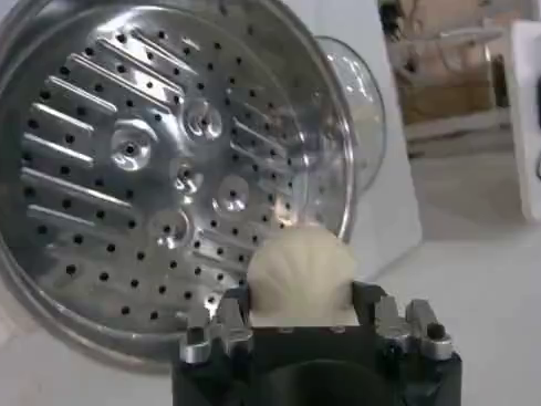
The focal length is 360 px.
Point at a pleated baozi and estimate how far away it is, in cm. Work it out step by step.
Location: (300, 274)
Opposite edges: (248, 275), (354, 275)
Size in pixels = 354 − 248 = 106 px
Real size ≈ 6.0 cm
Distance = focal length × real size ÷ size in pixels = 360 × 6.0 ÷ 106 = 20.4 cm
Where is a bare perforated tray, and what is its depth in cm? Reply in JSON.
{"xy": [152, 166], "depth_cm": 30.5}
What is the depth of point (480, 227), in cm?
79.6
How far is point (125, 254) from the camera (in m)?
0.294
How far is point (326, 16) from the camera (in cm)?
63.0
